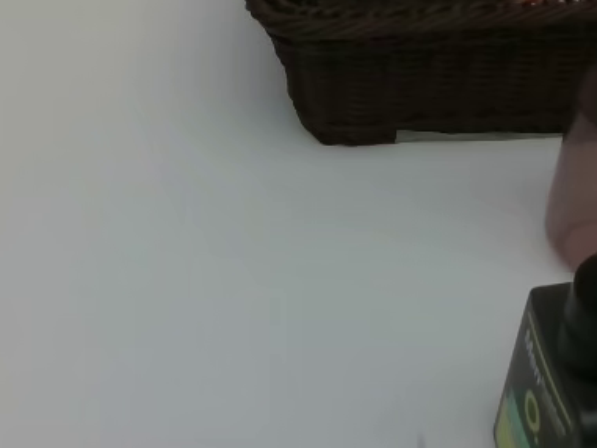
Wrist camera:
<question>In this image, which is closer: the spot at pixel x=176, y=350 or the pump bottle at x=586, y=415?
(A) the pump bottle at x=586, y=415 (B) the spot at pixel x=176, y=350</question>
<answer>A</answer>
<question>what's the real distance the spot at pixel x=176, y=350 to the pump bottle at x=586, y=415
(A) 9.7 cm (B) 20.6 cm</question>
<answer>B</answer>
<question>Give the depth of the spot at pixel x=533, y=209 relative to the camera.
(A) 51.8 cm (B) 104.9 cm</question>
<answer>A</answer>
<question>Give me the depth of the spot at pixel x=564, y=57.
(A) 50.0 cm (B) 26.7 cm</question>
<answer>A</answer>
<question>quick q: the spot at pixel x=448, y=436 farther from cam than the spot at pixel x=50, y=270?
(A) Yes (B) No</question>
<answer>B</answer>
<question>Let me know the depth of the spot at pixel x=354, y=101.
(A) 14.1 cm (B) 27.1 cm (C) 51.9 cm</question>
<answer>C</answer>
